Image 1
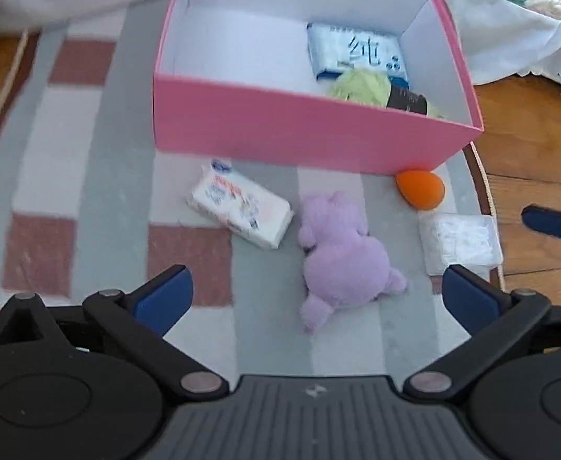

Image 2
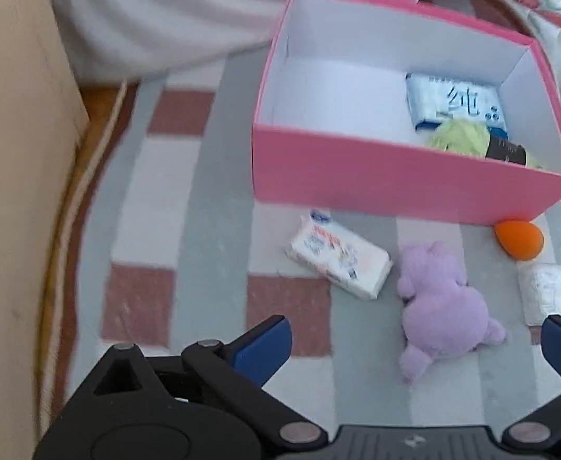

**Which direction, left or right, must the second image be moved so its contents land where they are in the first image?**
left

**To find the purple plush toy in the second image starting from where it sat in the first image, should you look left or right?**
right

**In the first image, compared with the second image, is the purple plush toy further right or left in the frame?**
left

